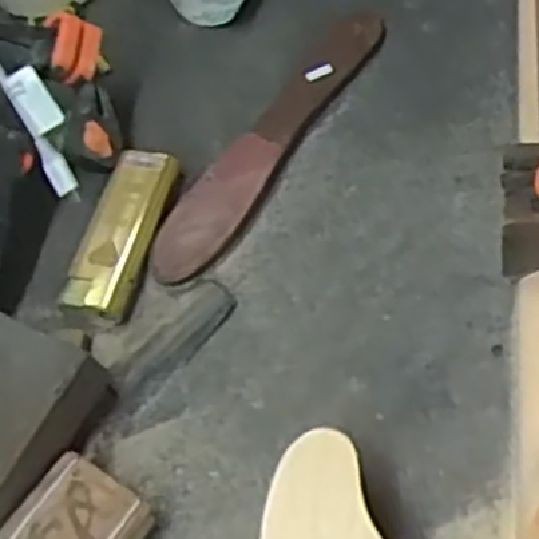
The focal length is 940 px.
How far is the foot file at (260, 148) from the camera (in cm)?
57.7
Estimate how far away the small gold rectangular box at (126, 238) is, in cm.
53.8
